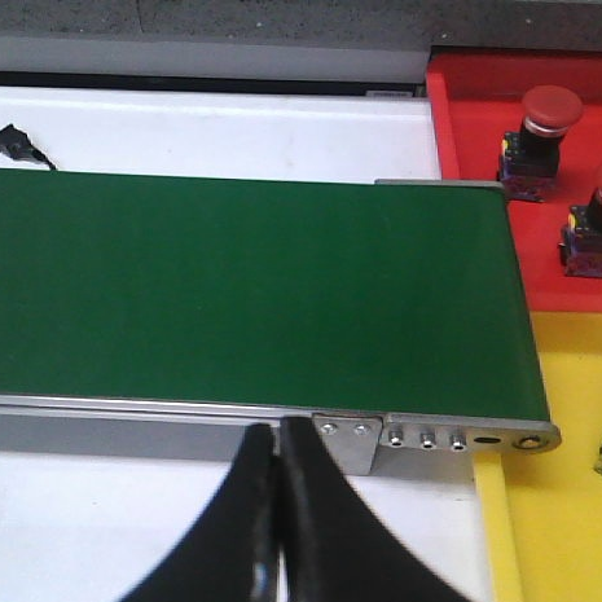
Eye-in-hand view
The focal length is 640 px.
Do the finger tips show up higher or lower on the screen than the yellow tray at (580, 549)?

higher

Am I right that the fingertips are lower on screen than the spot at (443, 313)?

yes

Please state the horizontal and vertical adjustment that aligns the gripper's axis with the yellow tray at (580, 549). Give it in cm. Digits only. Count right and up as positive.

(+15.0, -16.2)

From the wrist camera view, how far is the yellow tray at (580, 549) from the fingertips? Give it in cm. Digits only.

27.3

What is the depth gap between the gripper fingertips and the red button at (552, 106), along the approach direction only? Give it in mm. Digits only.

329

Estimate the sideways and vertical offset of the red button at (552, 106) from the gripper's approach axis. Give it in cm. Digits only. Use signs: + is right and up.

(+17.2, +4.0)

